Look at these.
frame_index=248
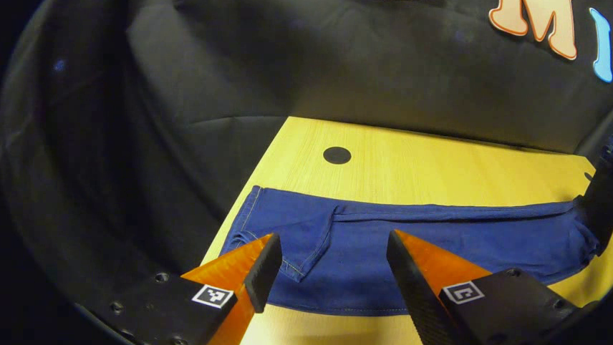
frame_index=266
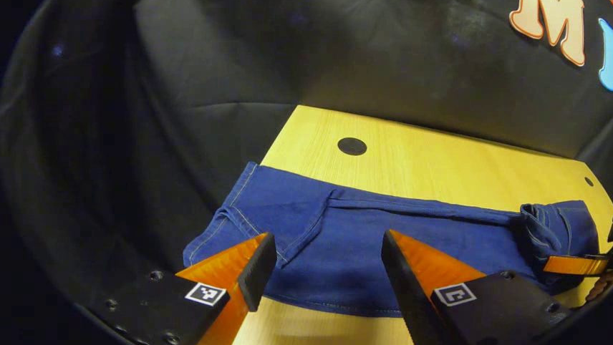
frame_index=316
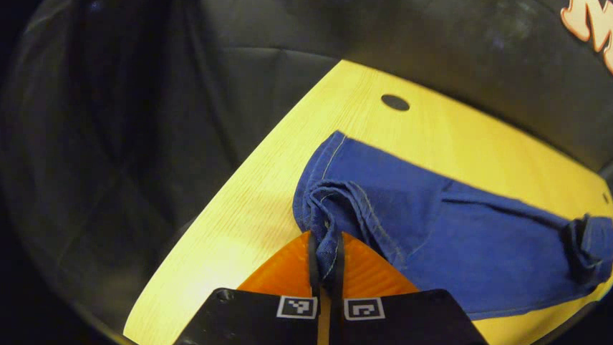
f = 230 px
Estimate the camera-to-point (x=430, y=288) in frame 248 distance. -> Roughly 78 mm from the viewpoint.
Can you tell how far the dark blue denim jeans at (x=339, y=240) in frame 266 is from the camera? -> Roughly 247 mm.
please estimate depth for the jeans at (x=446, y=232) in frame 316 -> Approximately 187 mm.
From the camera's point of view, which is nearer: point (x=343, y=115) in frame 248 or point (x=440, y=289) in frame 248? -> The closer one is point (x=440, y=289) in frame 248.
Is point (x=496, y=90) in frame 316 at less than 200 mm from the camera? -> no
